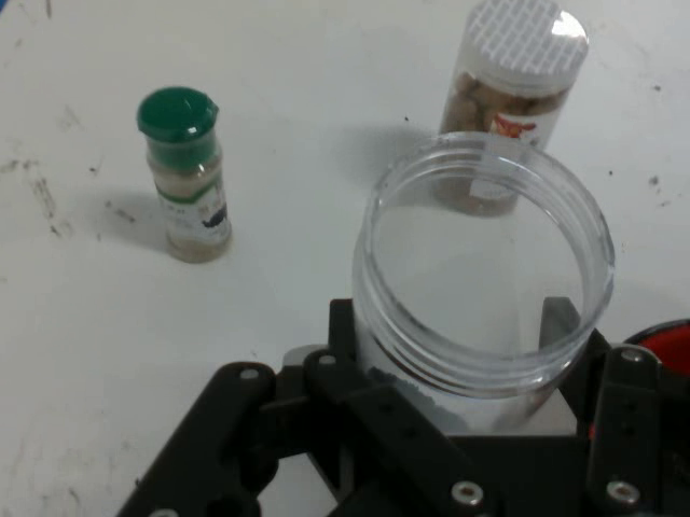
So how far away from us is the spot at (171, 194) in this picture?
Its depth is about 33.3 centimeters.
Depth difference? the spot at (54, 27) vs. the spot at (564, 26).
Roughly 15.4 centimeters farther from the camera.
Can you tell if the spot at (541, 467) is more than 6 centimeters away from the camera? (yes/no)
Yes
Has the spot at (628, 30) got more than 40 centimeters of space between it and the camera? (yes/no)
Yes
